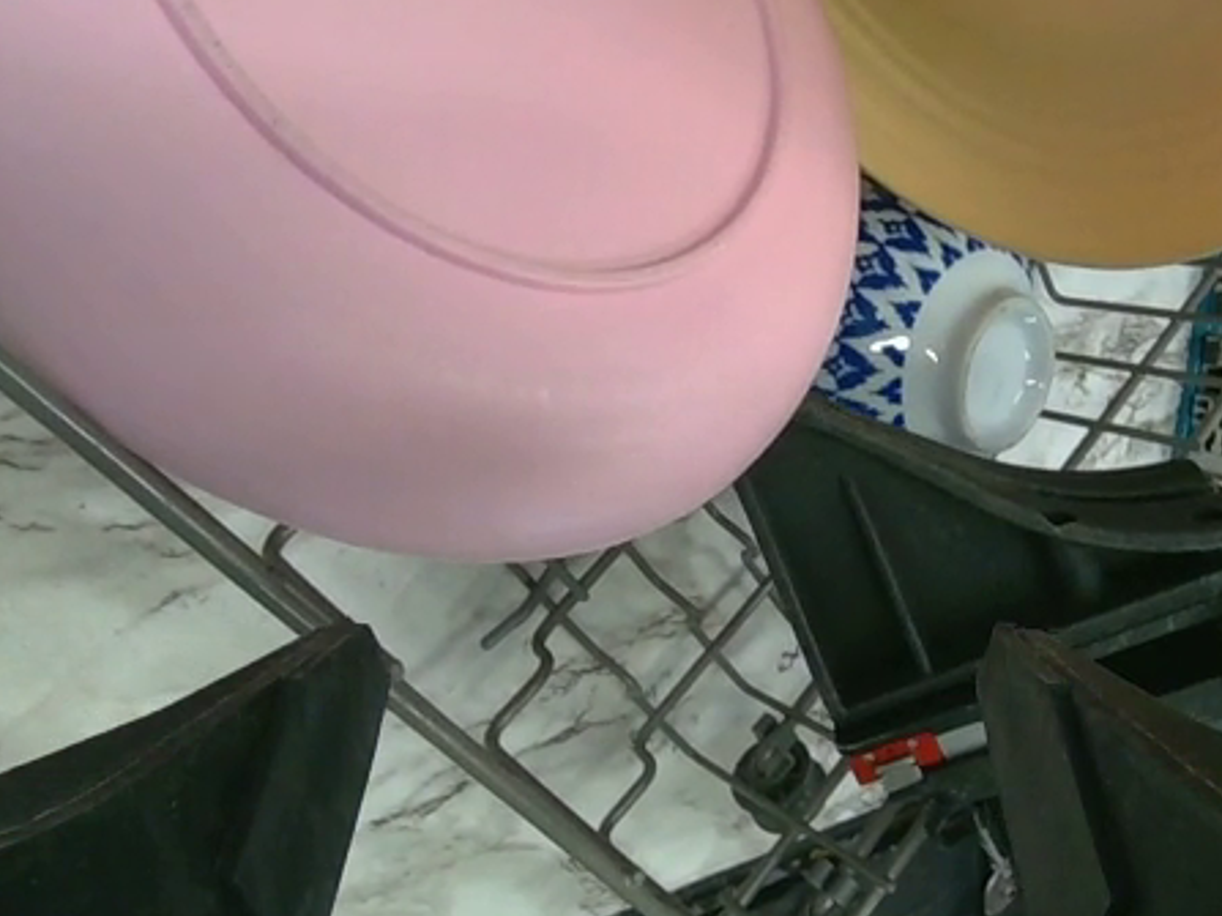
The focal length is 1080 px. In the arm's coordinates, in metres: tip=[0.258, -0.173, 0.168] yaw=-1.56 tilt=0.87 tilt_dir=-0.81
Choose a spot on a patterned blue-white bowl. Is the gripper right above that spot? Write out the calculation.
Patterned blue-white bowl: at (941, 354)
Spot straight below the gripper: (518, 564)
Offset right in the picture ~ 0.166 m
Offset up in the picture ~ 0.010 m
Picture right, in the arm's axes = (cos(yaw), sin(yaw)) = (cos(-1.56), sin(-1.56)) = (0.011, -1.000)
Picture up, in the arm's axes = (-sin(yaw), cos(yaw)) = (1.000, 0.011)
Move = offset right * picture right + offset up * picture up = 0.166 * (0.011, -1.000) + 0.010 * (1.000, 0.011) = (0.012, -0.166) m
Goal = tip + move = (0.258, -0.173) + (0.012, -0.166) = (0.270, -0.339) m
Length of the move = sqrt(0.012**2 + (-0.166)**2) = 0.166 m
Lined up (within 0.02 m)? 0.166 >= 0.02, so no
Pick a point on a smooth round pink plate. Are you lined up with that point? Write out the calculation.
Smooth round pink plate: at (405, 181)
Spot straight below the gripper: (518, 564)
Offset right in the picture ~ -0.016 m
Offset up in the picture ~ 0.062 m
Picture right, in the arm's axes = (cos(yaw), sin(yaw)) = (cos(-1.56), sin(-1.56)) = (0.011, -1.000)
Picture up, in the arm's axes = (-sin(yaw), cos(yaw)) = (1.000, 0.011)
Move = offset right * picture right + offset up * picture up = -0.016 * (0.011, -1.000) + 0.062 * (1.000, 0.011) = (0.062, 0.017) m
Goal = tip + move = (0.258, -0.173) + (0.062, 0.017) = (0.320, -0.156) m
Length of the move = sqrt(0.062**2 + 0.017**2) = 0.064 m
Lined up (within 0.02 m)? 0.064 >= 0.02, so no
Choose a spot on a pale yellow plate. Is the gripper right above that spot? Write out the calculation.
Pale yellow plate: at (1122, 50)
Spot straight below the gripper: (518, 564)
Offset right in the picture ~ 0.145 m
Offset up in the picture ~ 0.086 m
Picture right, in the arm's axes = (cos(yaw), sin(yaw)) = (cos(-1.56), sin(-1.56)) = (0.011, -1.000)
Picture up, in the arm's axes = (-sin(yaw), cos(yaw)) = (1.000, 0.011)
Move = offset right * picture right + offset up * picture up = 0.145 * (0.011, -1.000) + 0.086 * (1.000, 0.011) = (0.088, -0.144) m
Goal = tip + move = (0.258, -0.173) + (0.088, -0.144) = (0.346, -0.317) m
Length of the move = sqrt(0.088**2 + (-0.144)**2) = 0.169 m
Lined up (within 0.02 m)? 0.169 >= 0.02, so no
